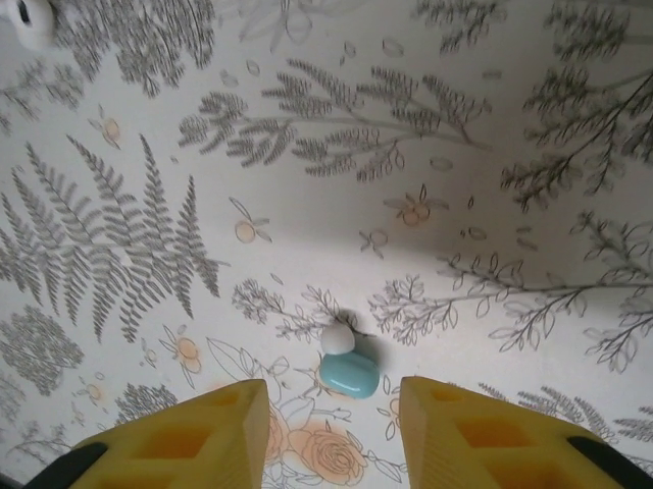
Reply with right or left: which side of the small teal plastic earbud at pixel (348, 372) is the white earbud at pixel (39, 15) on in the image?
Answer:
Left.
In the image, is the small teal plastic earbud at pixel (348, 372) down or up with respect to the white earbud at pixel (39, 15)?
Answer:
Down.
